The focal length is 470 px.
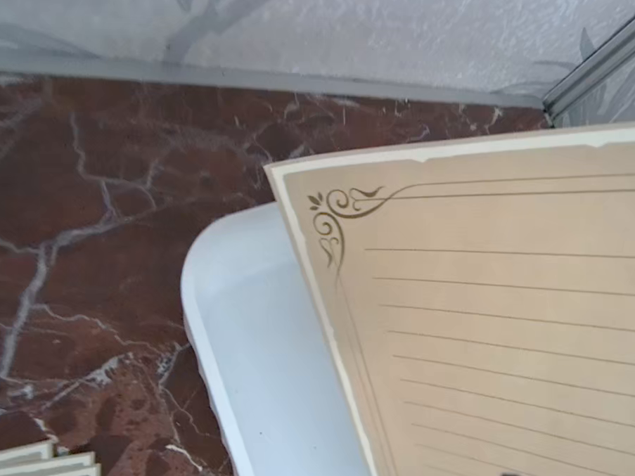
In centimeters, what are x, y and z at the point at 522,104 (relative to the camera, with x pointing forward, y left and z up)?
(68.0, -30.6, 18.6)

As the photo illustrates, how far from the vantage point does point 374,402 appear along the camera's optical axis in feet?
0.657

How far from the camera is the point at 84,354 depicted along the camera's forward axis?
316 millimetres

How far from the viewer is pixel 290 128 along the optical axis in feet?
1.531

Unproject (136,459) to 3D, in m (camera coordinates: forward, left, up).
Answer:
(0.303, 0.111, -0.128)

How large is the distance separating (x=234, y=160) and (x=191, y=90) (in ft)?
0.242

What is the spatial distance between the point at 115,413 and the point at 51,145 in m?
0.188

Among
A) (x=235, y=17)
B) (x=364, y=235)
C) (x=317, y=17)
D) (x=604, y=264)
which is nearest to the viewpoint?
(x=604, y=264)

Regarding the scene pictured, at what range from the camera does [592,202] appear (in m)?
0.119

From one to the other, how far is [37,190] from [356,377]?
0.269 meters

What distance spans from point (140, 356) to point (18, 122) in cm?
18.4

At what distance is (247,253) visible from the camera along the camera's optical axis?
14.45 inches

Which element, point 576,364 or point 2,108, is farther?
point 2,108

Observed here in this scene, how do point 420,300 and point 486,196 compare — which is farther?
point 420,300

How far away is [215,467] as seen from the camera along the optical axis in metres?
0.320

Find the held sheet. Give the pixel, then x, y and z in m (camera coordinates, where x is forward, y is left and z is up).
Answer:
[630,361], at (0.133, -0.093, -0.034)

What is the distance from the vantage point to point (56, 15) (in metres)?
0.388

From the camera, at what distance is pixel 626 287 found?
0.408 ft
